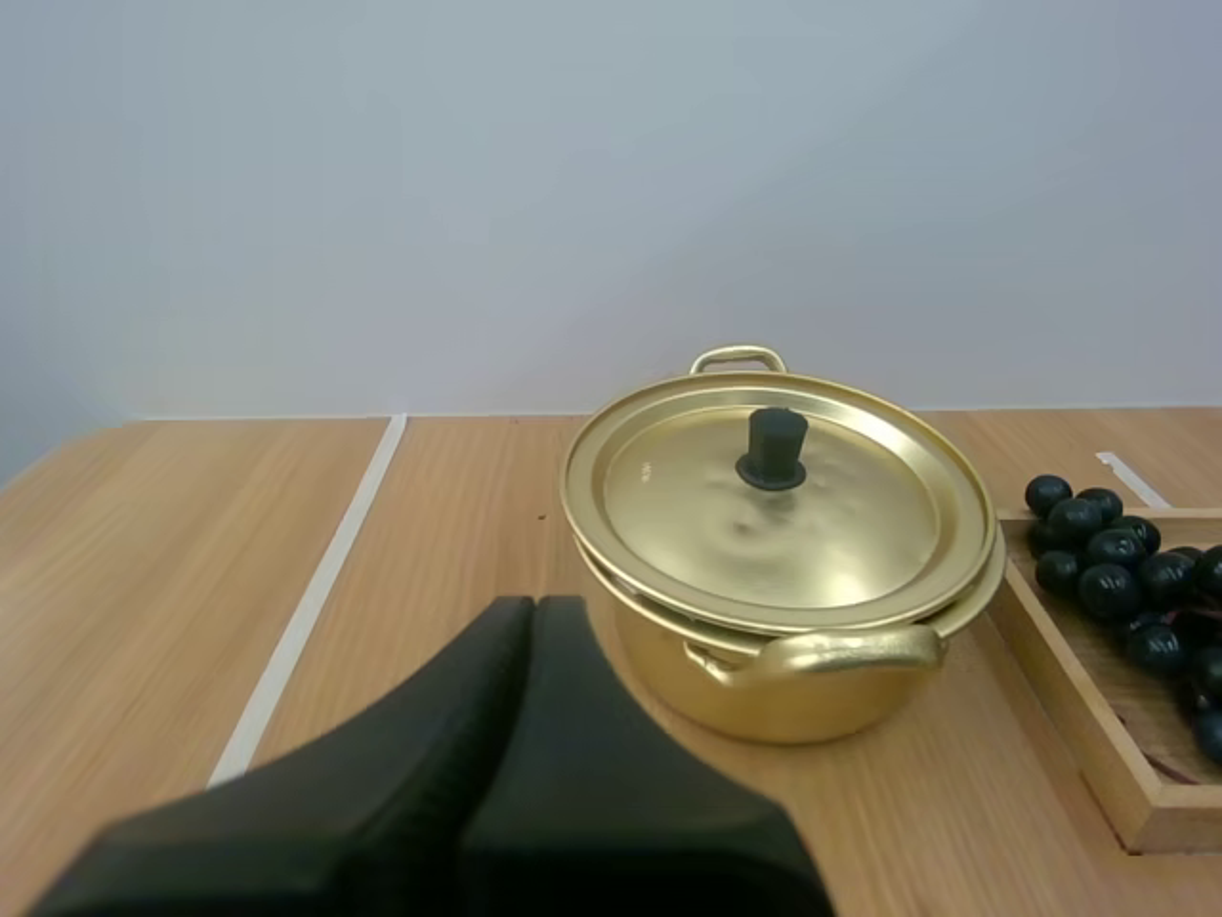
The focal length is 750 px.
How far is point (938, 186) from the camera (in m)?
0.432
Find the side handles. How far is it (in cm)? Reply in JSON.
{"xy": [842, 654], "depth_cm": 20.1}
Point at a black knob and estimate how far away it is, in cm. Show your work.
Position in the image: (774, 447)
Endpoints: (769, 490), (775, 408)
Size in the image = sqrt((775 - 769)^2 + (490 - 408)^2) = 82 px
Actual size ≈ 3.2 cm
Distance = focal length * actual size / size in the image = 750 * 3.2 / 82 = 29.3 cm
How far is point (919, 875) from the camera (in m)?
0.239
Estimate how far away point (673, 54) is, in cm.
39.3
